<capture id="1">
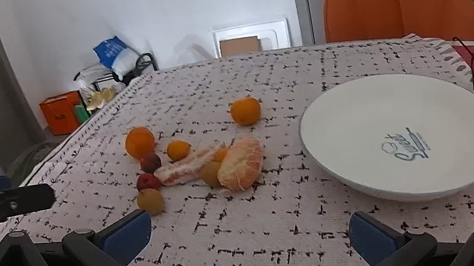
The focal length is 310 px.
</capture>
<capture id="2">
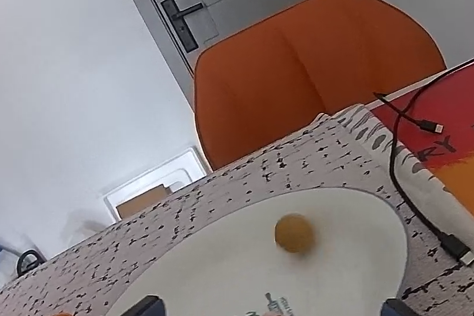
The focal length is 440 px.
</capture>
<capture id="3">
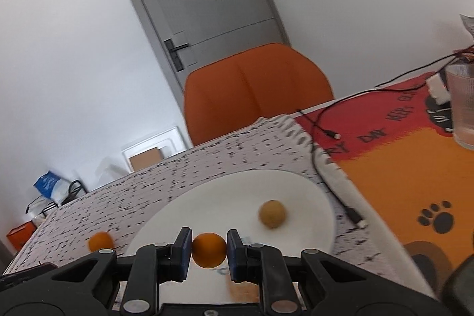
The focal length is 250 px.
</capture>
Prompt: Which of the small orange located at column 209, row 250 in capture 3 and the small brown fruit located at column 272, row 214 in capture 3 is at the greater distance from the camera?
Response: I'd go with the small brown fruit.

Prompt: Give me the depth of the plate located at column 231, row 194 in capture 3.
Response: It's roughly 28.8 cm from the lens.

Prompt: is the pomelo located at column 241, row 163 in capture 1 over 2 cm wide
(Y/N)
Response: Y

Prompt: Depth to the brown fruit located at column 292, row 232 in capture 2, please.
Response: Approximately 28.5 cm.

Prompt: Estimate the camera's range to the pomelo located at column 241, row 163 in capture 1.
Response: 29.2 cm, roughly.

